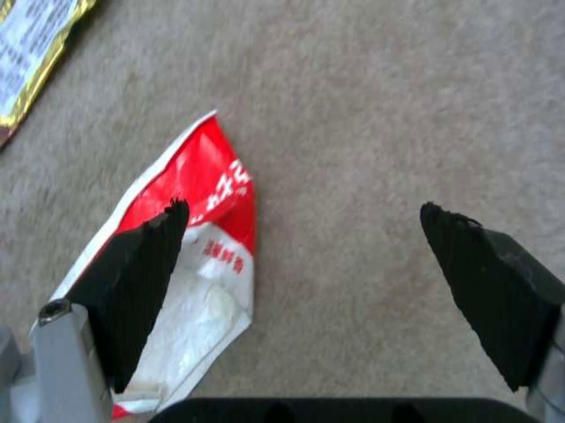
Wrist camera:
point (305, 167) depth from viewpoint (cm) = 20.0
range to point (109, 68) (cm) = 22.6
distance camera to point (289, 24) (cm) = 22.1
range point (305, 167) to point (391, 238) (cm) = 6.7
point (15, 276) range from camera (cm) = 20.1
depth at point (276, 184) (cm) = 19.9
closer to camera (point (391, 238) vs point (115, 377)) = point (115, 377)
